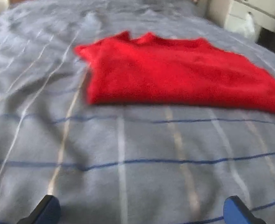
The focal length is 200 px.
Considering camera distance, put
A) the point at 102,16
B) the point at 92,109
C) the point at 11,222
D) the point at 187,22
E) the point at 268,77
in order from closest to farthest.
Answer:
the point at 11,222 → the point at 92,109 → the point at 268,77 → the point at 102,16 → the point at 187,22

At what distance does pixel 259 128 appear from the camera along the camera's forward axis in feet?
0.68

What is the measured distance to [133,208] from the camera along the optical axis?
0.11m

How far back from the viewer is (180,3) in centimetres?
139.1

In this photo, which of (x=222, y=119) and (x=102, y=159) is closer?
(x=102, y=159)

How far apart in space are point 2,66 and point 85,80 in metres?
0.17

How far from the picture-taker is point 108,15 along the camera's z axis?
76.3cm

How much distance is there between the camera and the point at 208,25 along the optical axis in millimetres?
867

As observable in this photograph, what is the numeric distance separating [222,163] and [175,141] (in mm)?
46

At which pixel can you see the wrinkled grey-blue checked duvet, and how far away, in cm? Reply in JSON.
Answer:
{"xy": [110, 169], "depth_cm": 13.6}

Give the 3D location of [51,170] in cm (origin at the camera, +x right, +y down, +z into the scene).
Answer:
(-6.3, 4.1, 12.8)

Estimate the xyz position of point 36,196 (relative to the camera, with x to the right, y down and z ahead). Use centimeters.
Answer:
(-6.9, 5.4, 11.1)

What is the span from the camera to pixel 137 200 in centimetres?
11.9

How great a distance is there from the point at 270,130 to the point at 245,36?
67.84 inches

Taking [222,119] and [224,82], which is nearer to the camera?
[222,119]

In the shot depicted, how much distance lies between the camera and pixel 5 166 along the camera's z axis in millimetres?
123

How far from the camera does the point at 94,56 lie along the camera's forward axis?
27.9 centimetres

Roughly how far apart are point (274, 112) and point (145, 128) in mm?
212
